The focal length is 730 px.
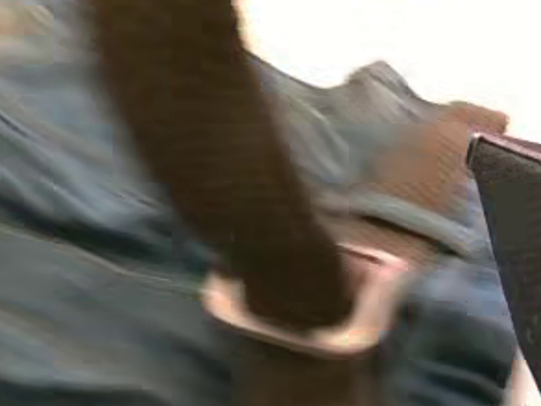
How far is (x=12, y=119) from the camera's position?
322mm

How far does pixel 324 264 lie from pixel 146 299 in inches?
2.90

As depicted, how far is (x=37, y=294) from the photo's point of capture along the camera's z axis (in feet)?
0.780

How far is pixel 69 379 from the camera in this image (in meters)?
0.217

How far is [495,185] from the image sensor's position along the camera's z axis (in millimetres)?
101

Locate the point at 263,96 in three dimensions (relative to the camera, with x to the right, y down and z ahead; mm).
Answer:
(-2, -22, 150)

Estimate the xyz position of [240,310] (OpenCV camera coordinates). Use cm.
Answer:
(-1.0, 3.2, 22.1)

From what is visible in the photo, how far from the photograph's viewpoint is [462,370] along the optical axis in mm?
260

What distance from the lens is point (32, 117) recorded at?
1.079 ft

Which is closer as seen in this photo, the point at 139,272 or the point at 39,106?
the point at 139,272

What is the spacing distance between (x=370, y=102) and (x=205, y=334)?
0.213 metres

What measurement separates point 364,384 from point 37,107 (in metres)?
0.207

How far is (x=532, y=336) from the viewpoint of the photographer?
92mm

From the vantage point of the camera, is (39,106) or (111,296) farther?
(39,106)

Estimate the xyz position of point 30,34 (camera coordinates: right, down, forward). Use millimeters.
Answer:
(-138, -97, 394)

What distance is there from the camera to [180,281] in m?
0.258

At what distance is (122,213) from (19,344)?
7.6cm

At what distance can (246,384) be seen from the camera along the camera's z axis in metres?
0.222

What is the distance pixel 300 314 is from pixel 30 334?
86 millimetres

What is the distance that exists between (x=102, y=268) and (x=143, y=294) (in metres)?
0.018
